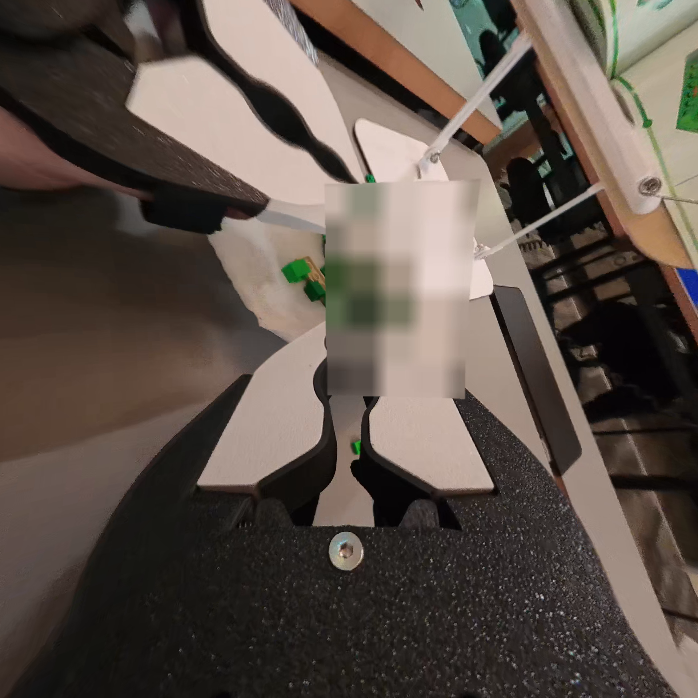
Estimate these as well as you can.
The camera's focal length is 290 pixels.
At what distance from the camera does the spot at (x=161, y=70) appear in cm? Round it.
8
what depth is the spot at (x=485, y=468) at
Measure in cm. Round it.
7
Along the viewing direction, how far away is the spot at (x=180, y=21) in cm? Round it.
9
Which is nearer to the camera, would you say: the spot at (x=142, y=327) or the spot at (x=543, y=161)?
spot at (x=142, y=327)
